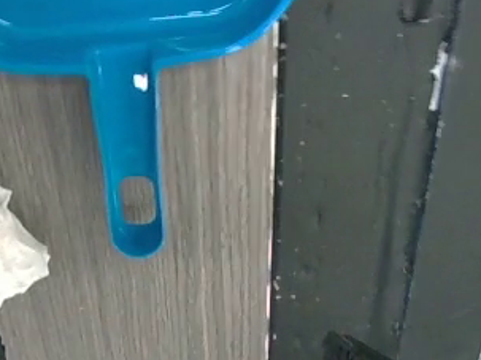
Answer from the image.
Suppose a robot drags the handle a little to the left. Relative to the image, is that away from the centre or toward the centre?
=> away from the centre
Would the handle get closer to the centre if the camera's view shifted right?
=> no
